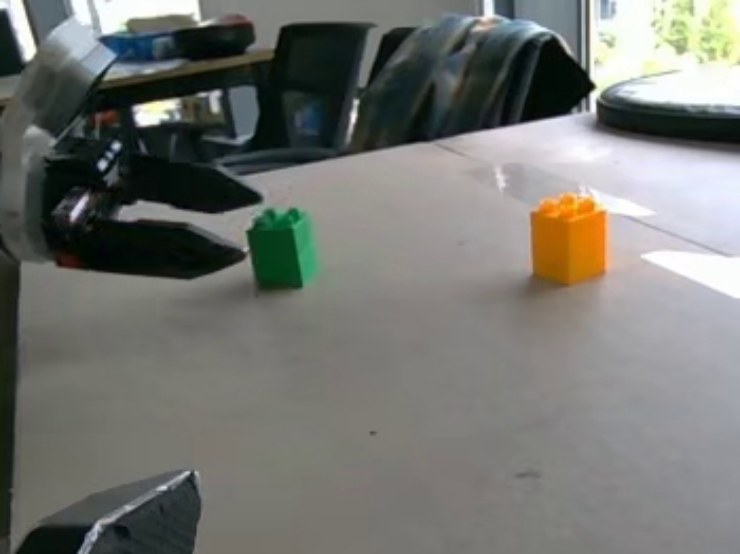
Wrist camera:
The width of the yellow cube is 4.2 centimetres.
